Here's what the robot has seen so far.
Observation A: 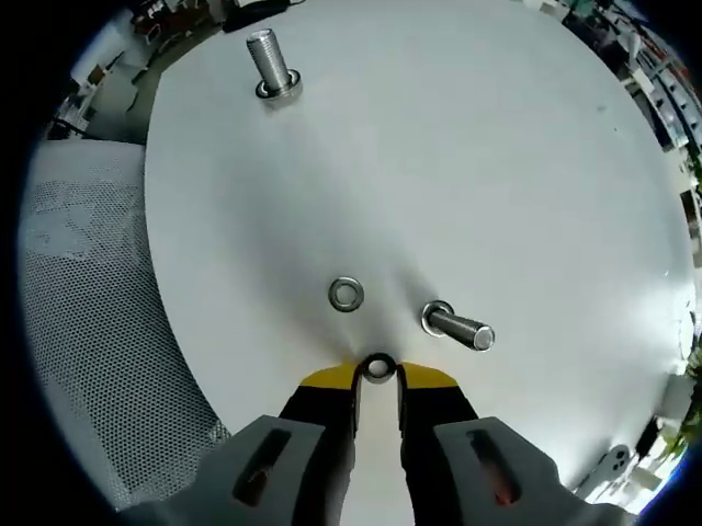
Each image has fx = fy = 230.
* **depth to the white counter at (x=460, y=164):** 13 centimetres.
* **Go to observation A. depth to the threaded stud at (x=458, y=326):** 8 centimetres.
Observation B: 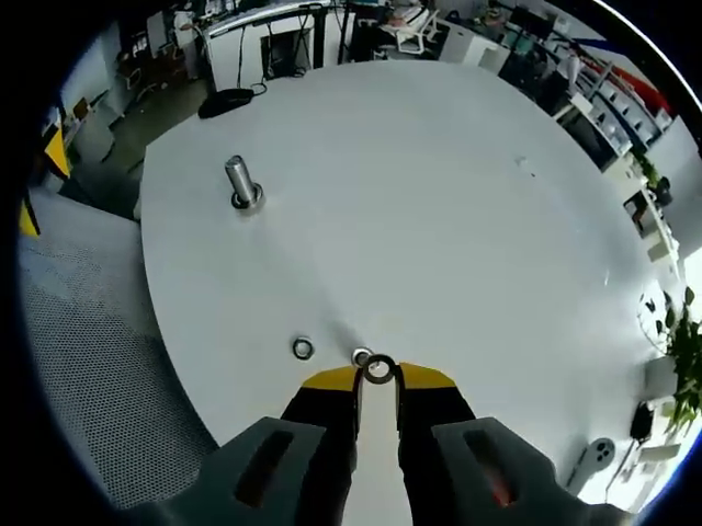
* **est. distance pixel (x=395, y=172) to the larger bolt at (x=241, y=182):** 18 centimetres.
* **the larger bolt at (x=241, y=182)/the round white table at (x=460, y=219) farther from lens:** The round white table.
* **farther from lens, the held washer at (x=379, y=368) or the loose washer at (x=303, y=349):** The loose washer.
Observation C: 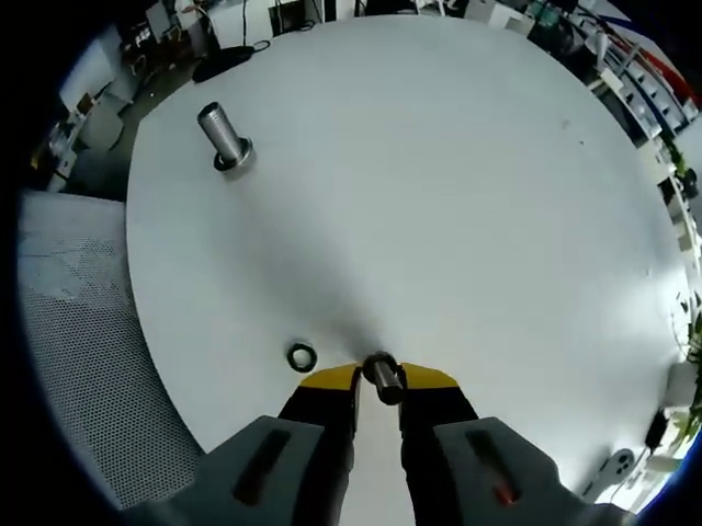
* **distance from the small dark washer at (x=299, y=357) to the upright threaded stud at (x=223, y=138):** 16 centimetres.
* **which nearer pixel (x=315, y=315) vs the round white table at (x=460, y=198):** Pixel (x=315, y=315).
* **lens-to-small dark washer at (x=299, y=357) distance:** 13 centimetres.
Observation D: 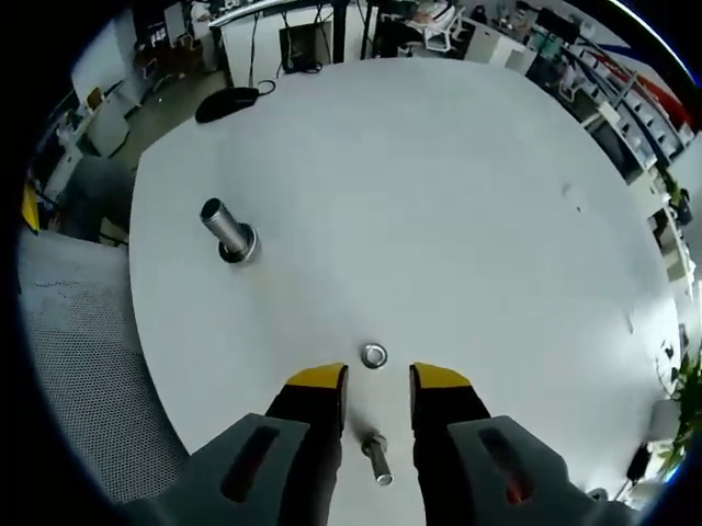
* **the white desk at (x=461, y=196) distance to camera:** 22 centimetres.
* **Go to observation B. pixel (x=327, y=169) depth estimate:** 26 centimetres.
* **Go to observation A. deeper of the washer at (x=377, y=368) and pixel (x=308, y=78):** Pixel (x=308, y=78).
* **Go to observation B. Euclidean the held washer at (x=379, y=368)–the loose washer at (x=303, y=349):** 9 centimetres.
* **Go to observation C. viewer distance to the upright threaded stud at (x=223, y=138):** 12 centimetres.
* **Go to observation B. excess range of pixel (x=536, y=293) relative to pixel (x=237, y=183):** 5 centimetres.
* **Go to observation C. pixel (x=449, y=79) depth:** 21 centimetres.
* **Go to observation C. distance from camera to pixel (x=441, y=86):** 20 centimetres.
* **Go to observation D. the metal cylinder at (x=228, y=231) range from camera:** 14 centimetres.
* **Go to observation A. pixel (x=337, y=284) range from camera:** 13 centimetres.
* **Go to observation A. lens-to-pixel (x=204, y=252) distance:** 13 centimetres.
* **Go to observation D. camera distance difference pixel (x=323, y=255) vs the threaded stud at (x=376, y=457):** 8 centimetres.
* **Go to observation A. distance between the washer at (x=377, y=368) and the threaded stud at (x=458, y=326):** 6 centimetres.
